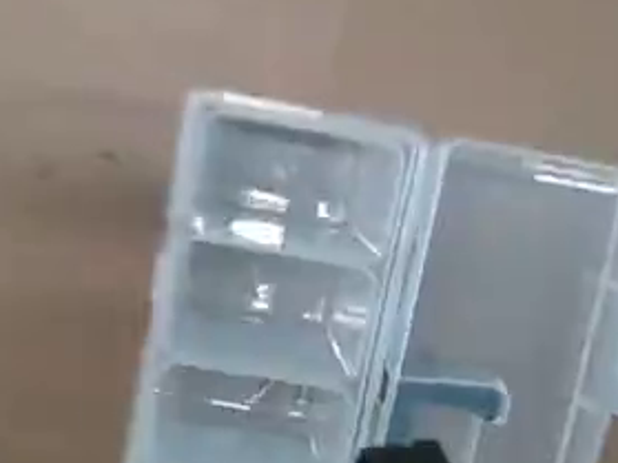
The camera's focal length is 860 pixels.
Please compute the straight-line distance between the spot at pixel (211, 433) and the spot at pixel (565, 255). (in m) 0.213
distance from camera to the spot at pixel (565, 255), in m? 0.477
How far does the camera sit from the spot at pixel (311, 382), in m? 0.408
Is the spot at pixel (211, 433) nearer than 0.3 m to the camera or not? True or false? False.
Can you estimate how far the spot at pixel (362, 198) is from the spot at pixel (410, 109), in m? 0.057
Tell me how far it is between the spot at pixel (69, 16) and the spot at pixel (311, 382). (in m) 0.228
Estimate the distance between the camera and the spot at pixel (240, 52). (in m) 0.457
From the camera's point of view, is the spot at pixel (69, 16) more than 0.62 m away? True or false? False.
